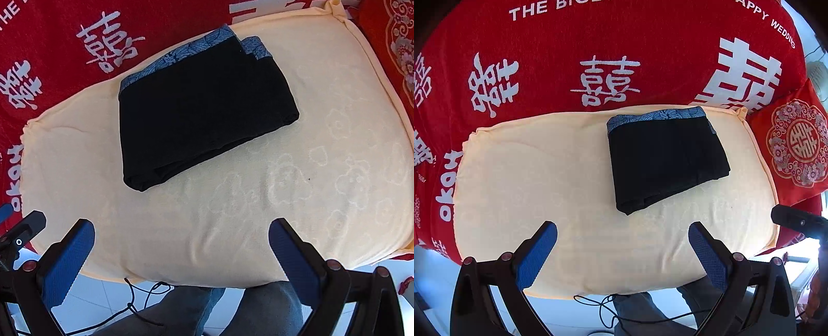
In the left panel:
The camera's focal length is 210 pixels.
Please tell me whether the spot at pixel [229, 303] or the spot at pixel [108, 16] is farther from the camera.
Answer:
spot at pixel [229, 303]
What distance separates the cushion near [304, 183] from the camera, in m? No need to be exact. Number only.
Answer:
0.31
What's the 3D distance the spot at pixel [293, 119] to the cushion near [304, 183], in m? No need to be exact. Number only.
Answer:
0.10
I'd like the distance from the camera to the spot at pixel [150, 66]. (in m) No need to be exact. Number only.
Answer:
0.33
